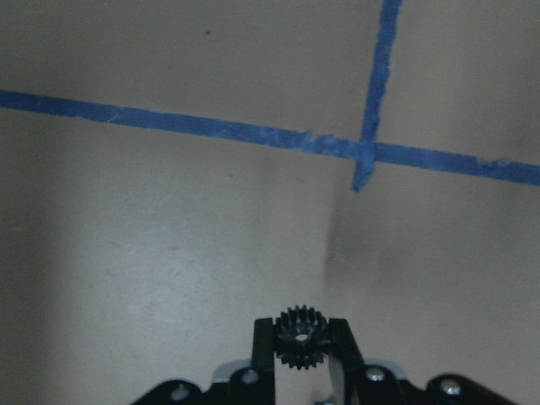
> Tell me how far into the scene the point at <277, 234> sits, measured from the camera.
213 millimetres
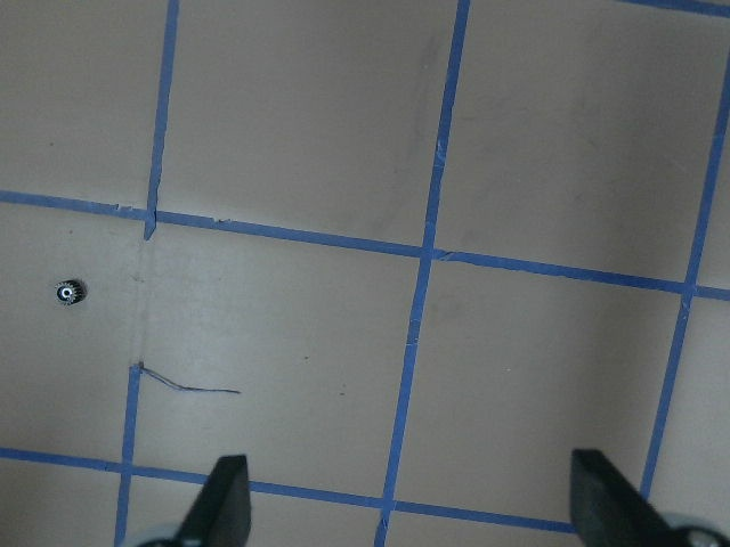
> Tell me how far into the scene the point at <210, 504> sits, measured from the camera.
119 millimetres
